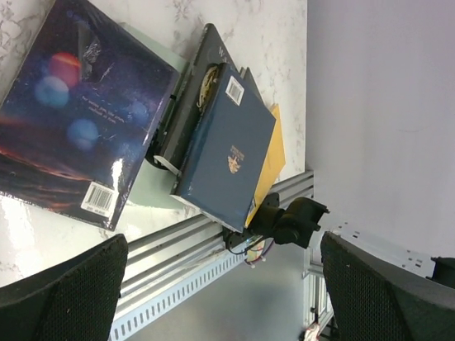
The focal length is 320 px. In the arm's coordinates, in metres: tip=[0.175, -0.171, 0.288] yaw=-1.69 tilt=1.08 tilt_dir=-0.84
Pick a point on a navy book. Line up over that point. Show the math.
Navy book: pixel (63, 149)
Spot straight below the gripper: (15, 193)
Gap right in the image ≈ 0.047 m
Gap up in the image ≈ 0.042 m
Image right, in the arm's axes = (cos(yaw), sin(yaw)) = (cos(-1.69), sin(-1.69)) = (-0.119, -0.993)
Image up, in the arm's axes = (-sin(yaw), cos(yaw)) = (0.993, -0.119)
Move = gap right × image right + gap up × image up = 0.047 × (-0.119, -0.993) + 0.042 × (0.993, -0.119) = (0.036, -0.052) m
Target = tip + move = (0.175, -0.171) + (0.036, -0.052) = (0.211, -0.223) m
Distance to move = √(0.036² + (-0.052)²) = 0.063 m
Lined up before the move (within 0.02 m)? 0.063 ≥ 0.02, so no
